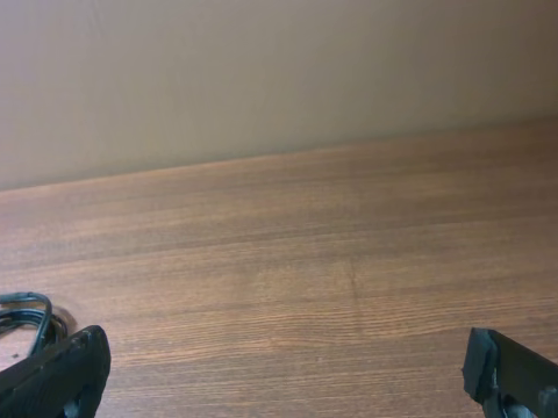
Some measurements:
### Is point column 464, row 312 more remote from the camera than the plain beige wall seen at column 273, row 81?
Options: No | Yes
No

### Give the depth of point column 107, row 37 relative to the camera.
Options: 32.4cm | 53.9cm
53.9cm

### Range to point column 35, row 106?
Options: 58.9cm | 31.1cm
58.9cm

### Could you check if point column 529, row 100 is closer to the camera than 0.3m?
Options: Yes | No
No

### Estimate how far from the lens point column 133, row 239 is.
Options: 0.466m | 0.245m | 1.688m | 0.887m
0.466m

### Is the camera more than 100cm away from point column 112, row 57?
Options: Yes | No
No

